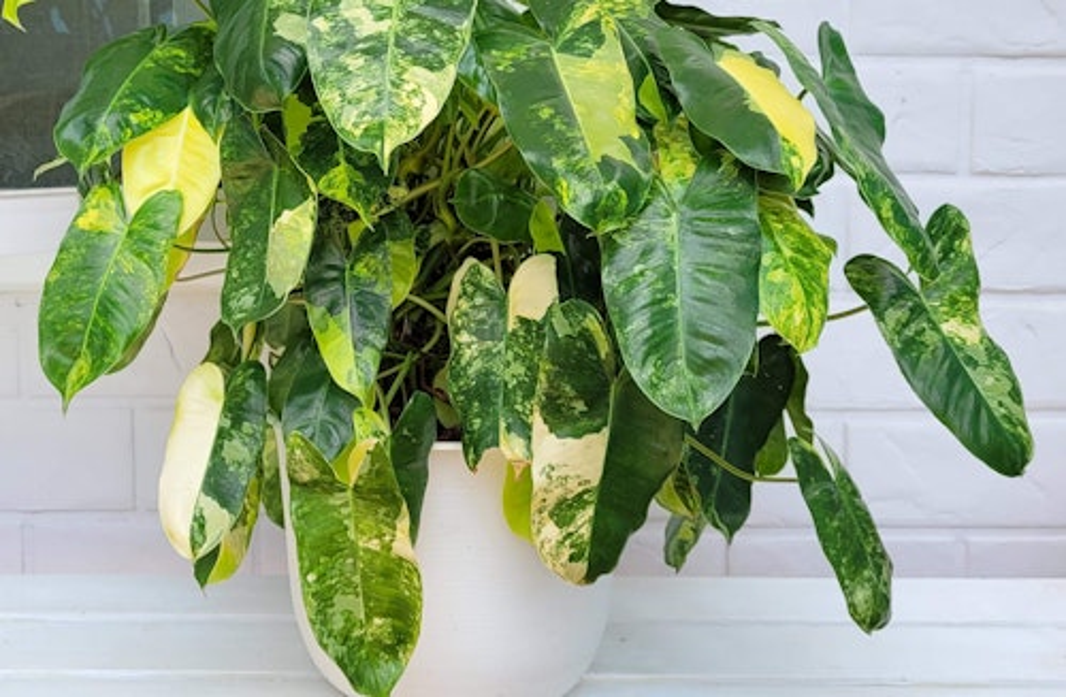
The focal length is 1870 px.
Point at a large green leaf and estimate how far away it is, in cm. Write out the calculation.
Location: (591, 448)
Endpoints: (585, 303), (595, 578)
Size in pixels = √((595 − 585)² + (578 − 303)²) = 275 px
Actual size ≈ 16.2 cm
Distance from the camera = focal length × actual size / size in pixels = 1870 × 16.2 / 275 = 110.2 cm
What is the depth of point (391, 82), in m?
1.019
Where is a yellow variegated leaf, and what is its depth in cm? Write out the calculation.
Location: (190, 452)
Endpoints: (171, 544), (207, 363)
Size in pixels = √((207 − 171)² + (544 − 363)²) = 185 px
Actual size ≈ 11.4 cm
Distance from the camera = focal length × actual size / size in pixels = 1870 × 11.4 / 185 = 115.2 cm
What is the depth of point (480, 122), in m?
1.213
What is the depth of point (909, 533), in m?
1.694
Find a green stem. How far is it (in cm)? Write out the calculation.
Location: (732, 465)
Endpoints: (685, 442), (796, 482)
Size in pixels = √((796 − 685)² + (482 − 442)²) = 118 px
Actual size ≈ 7.5 cm
Distance from the camera = focal length × actual size / size in pixels = 1870 × 7.5 / 118 = 118.9 cm
